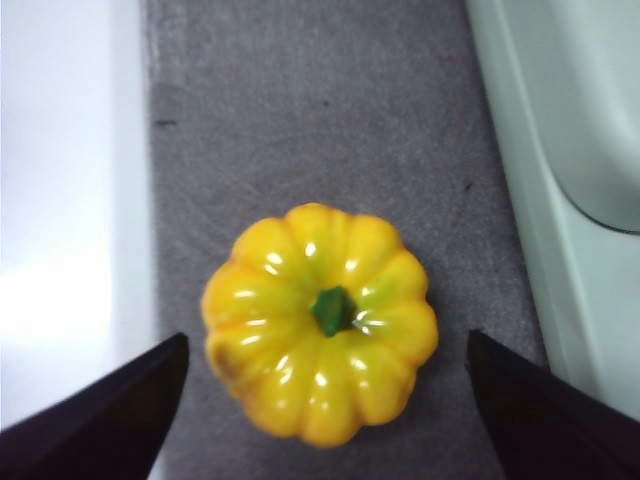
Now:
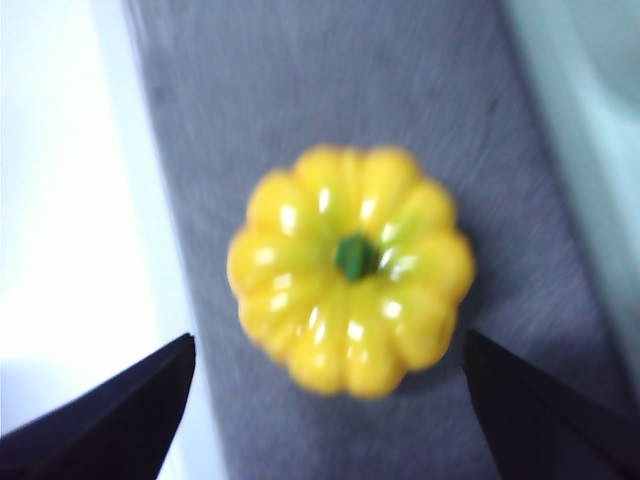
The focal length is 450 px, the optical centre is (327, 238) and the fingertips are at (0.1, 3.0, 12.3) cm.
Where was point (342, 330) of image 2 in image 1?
[307, 378]
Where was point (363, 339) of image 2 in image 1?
[326, 389]
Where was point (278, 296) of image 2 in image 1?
[250, 334]
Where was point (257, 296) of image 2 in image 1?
[229, 331]
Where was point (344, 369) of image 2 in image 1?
[303, 416]
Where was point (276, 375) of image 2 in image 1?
[231, 408]
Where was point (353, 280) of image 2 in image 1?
[326, 332]
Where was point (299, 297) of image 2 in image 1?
[271, 339]
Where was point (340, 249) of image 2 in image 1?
[319, 300]
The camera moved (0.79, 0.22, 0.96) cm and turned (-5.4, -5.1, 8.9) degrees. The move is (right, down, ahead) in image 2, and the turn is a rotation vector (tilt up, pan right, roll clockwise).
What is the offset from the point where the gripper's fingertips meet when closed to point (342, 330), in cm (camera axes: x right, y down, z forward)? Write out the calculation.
Match in image 1: (307, 378)
Lens distortion: small
Without the rotation = (307, 378) rotated by (5.4, 5.1, -8.9) degrees = (365, 331)
Shift in x = 365 - 342 = 23 px
Pixels from centre = 365 - 327 = 38 px
Depth = (focal length * move right - pixels from centre * move ahead) / shift = (450 * 0.79 - 38 * 0.96) / 23 = (355.5 - 36.48) / 23 = 319.02 / 23 = 13.9 cm
Right of the camera = (x - centre x) * depth / focal length = (342 - 327) * 13.9 / 450 = 0.5 cm
Down from the camera = (y - centre y) * depth / focal length = (330 - 238) * 13.9 / 450 = 2.8 cm
Offset = (right, down, depth) - fingertips = (0.5, 2.8, 13.9) - (0.1, 3.0, 12.3) = (0.4, -0.2, 1.6) cm
Would the fingertips close on that exact spot? no
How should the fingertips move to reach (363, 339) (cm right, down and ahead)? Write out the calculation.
Match in image 1: (326, 389)
Lens distortion: small
Without the rotation = (326, 389) rotated by (5.4, 5.1, -8.9) degrees = (385, 339)
Shift in x = 385 - 363 = 22 px
Pixels from centre = 385 - 327 = 58 px
Depth = (focal length * move right - pixels from centre * move ahead) / shift = (450 * 0.79 - 58 * 0.96) / 22 = (355.5 - 55.68) / 22 = 299.82 / 22 = 13.6 cm
Right of the camera = (x - centre x) * depth / focal length = (363 - 327) * 13.6 / 450 = 1.1 cm
Down from the camera = (y - centre y) * depth / focal length = (339 - 238) * 13.6 / 450 = 3.1 cm
Offset = (right, down, depth) - fingertips = (1.1, 3.1, 13.6) - (0.1, 3.0, 12.3) = (1.0, 0.1, 1.3) cm
Would the fingertips close on that exact spot? maybe
